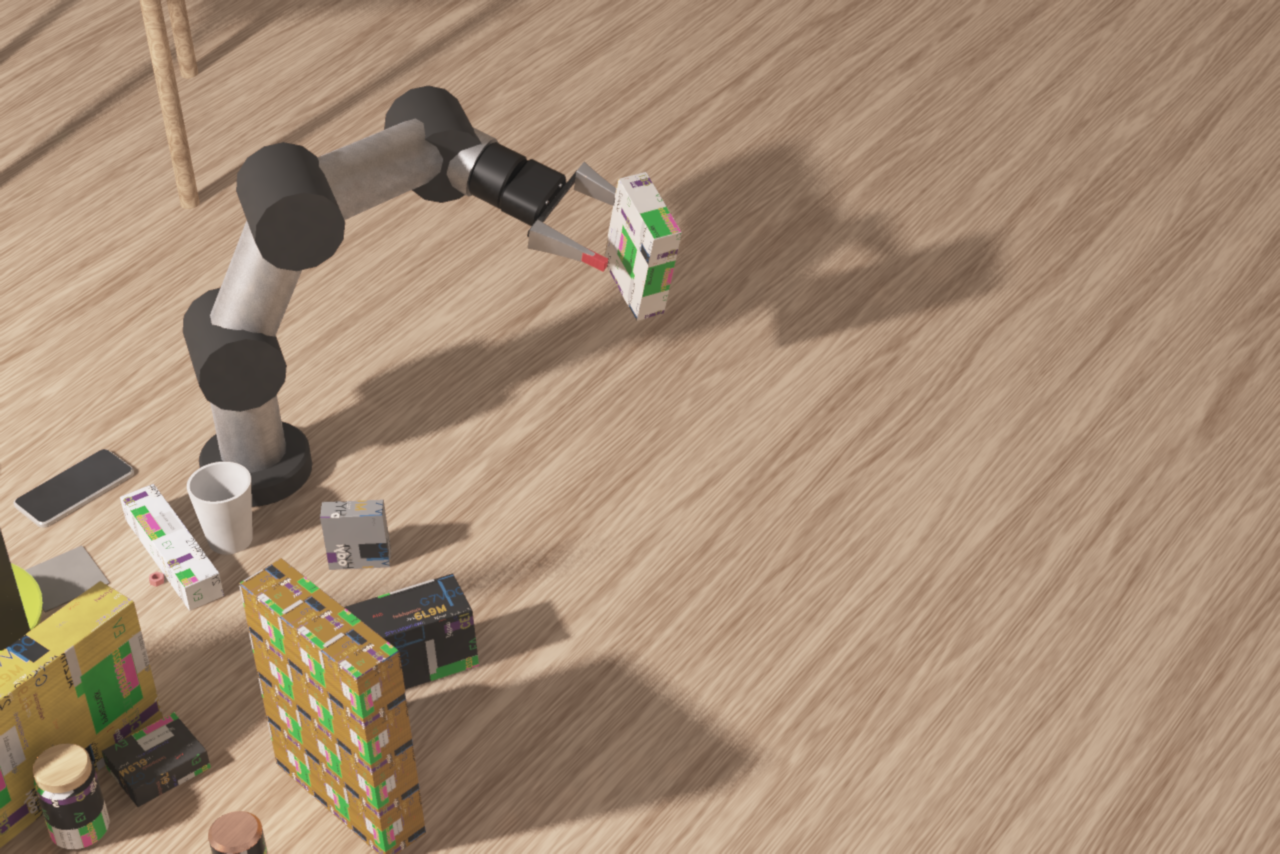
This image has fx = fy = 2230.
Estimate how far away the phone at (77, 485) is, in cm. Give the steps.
True size ~ 13.9 cm
Opposite edges: (26, 515), (122, 460)
Size in the image = sqrt((122 - 26)**2 + (515 - 460)**2) = 111 px
Depth = focal length * true size / size in the image = 2230 * 13.9 / 111 = 279.3 cm
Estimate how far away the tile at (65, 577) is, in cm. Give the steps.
True size ~ 6.9 cm
Opposite edges: (40, 589), (95, 564)
Size in the image = sqrt((95 - 40)**2 + (589 - 564)**2) = 60 px
Depth = focal length * true size / size in the image = 2230 * 6.9 / 60 = 256.4 cm
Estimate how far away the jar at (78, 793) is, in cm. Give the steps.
True size ~ 6.1 cm
Opposite edges: (40, 804), (100, 787)
Size in the image = sqrt((100 - 40)**2 + (804 - 787)**2) = 62 px
Depth = focal length * true size / size in the image = 2230 * 6.1 / 62 = 219.4 cm
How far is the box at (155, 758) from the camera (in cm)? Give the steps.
True size ~ 9.4 cm
Opposite edges: (117, 780), (195, 737)
Size in the image = sqrt((195 - 117)**2 + (780 - 737)**2) = 89 px
Depth = focal length * true size / size in the image = 2230 * 9.4 / 89 = 235.5 cm
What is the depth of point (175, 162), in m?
3.216
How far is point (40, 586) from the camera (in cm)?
264.8
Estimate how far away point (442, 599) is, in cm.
248.1
